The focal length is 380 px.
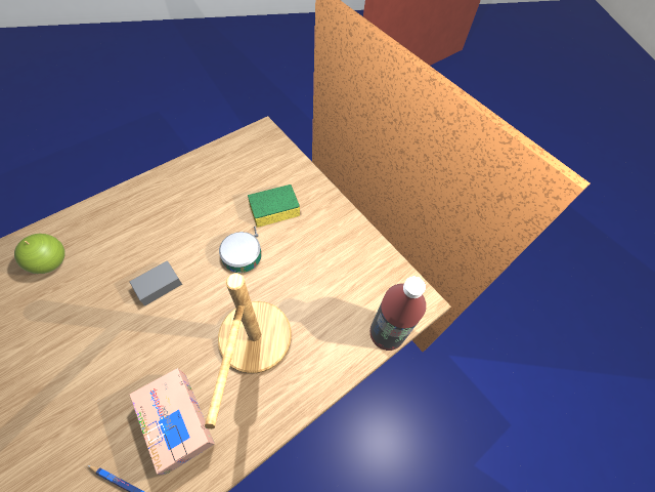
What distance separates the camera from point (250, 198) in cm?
85.0

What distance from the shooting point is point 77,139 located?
1.883 m

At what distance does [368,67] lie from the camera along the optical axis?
2.826 ft

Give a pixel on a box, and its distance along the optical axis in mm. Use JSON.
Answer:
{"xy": [171, 421], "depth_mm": 604}

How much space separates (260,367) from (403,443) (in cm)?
81.8

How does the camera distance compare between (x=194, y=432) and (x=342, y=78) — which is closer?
(x=194, y=432)

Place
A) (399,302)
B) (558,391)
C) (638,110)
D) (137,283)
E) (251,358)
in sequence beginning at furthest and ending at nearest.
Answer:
(638,110), (558,391), (137,283), (251,358), (399,302)

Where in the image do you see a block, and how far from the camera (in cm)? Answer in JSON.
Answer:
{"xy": [156, 283], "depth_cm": 74.5}

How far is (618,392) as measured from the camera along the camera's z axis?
1391 mm

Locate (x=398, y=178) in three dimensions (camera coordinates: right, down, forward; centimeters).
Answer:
(18.5, -17.4, 98.8)

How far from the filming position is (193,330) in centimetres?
73.3

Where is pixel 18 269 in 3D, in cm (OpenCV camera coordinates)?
(-63.2, 4.7, 77.9)

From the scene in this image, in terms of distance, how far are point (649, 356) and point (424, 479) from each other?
1.015m

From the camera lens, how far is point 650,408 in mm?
1368

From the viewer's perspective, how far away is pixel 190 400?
62.2 centimetres

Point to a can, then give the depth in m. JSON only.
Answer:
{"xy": [239, 252], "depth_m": 0.785}

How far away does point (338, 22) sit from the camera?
86.7 cm

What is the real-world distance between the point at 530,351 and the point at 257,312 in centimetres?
118.8

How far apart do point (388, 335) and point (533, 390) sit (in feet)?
3.376

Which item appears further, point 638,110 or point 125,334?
point 638,110

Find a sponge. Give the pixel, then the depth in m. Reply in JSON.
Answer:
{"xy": [273, 205], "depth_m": 0.843}
